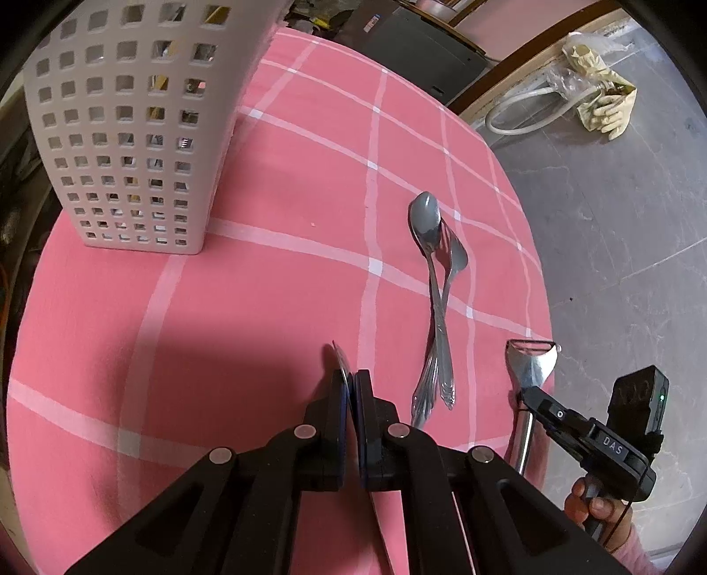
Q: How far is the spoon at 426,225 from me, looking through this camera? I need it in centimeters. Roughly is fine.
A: 20 centimeters
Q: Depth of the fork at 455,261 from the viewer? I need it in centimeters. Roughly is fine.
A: 20 centimeters
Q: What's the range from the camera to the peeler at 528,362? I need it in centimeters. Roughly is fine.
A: 20 centimeters
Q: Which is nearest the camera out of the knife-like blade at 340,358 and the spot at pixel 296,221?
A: the knife-like blade at 340,358
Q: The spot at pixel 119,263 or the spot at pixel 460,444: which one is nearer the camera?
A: the spot at pixel 119,263
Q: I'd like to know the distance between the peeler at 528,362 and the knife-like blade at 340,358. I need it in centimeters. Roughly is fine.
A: 18 centimeters
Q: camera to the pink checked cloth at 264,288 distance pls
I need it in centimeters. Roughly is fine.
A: 13 centimeters
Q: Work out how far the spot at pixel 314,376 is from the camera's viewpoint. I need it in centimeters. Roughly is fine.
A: 12 centimeters
